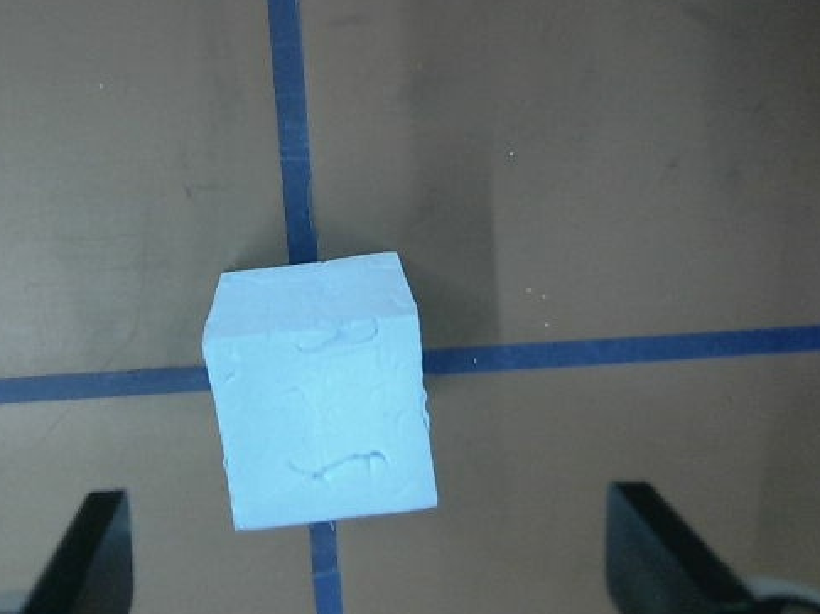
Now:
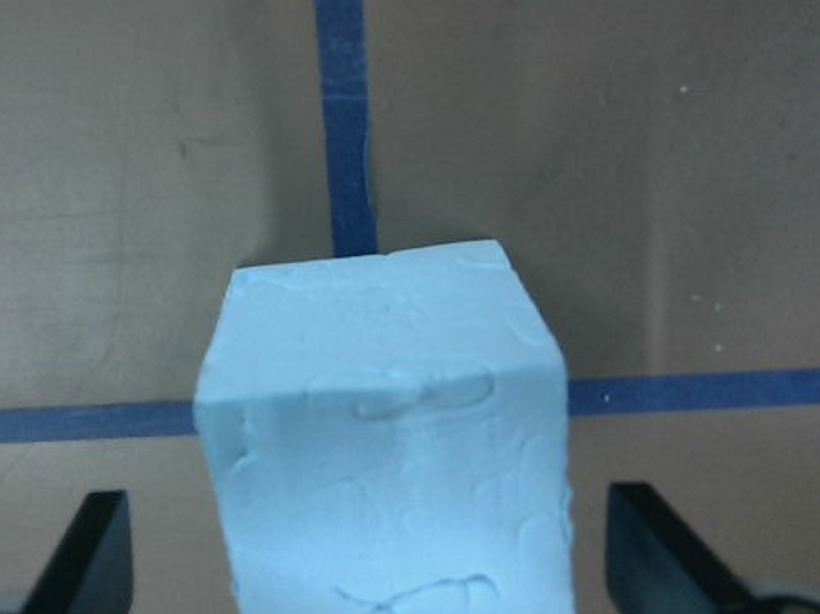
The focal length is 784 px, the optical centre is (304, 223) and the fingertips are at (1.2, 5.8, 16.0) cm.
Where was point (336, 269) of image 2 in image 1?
[290, 270]
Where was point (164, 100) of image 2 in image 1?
[176, 160]
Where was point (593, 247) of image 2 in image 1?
[459, 257]
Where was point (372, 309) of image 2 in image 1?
[311, 292]
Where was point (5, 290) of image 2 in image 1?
[62, 289]
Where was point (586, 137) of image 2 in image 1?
[451, 184]
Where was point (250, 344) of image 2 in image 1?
[235, 314]
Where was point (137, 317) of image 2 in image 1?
[155, 307]
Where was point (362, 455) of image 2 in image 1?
[302, 374]
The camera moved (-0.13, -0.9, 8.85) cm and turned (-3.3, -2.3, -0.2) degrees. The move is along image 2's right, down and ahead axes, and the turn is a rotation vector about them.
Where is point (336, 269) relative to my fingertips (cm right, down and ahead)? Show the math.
In image 1: (290, 270)
Lens distortion: small
Without the rotation = (290, 270) rotated by (3.3, 2.3, 0.2) degrees = (321, 225)
Shift in y = 225 - 269 = -44 px
Pixels from centre = 225 - 223 = 2 px
Depth = (focal length * move down - pixels from centre * move ahead) / shift = (784 * (-0.9) - 2 * 8.85) / (-44) = (-705.6 - 17.7) / (-44) = -723.3 / (-44) = 16.4 cm
Right of the camera = (x - centre x) * depth / focal length = (336 - 304) * 16.4 / 784 = 0.7 cm
Down from the camera = (y - centre y) * depth / focal length = (269 - 223) * 16.4 / 784 = 1.0 cm
From the fingertips = (right, down, depth) - fingertips = (0.7, 1.0, 16.4) - (1.2, 5.8, 16.0) = (-0.5, -4.8, 0.4) cm
Between the fingers? no
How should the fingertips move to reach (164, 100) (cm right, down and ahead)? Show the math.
In image 1: (176, 160)
Lens distortion: small
Without the rotation = (176, 160) rotated by (3.3, 2.3, 0.2) degrees = (208, 114)
Shift in x = 208 - 164 = 44 px
Pixels from centre = 208 - 304 = -96 px
Depth = (focal length * move right - pixels from centre * move ahead) / shift = (784 * (-0.13) - (-96) * 8.85) / 44 = (-101.92 - (-849.6)) / 44 = 747.68 / 44 = 17.0 cm
Right of the camera = (x - centre x) * depth / focal length = (164 - 304) * 17.0 / 784 = -3.0 cm
Down from the camera = (y - centre y) * depth / focal length = (100 - 223) * 17.0 / 784 = -2.7 cm
From the fingertips = (right, down, depth) - fingertips = (-3.0, -2.7, 17.0) - (1.2, 5.8, 16.0) = (-4.2, -8.5, 1.0) cm
Between the fingers? no
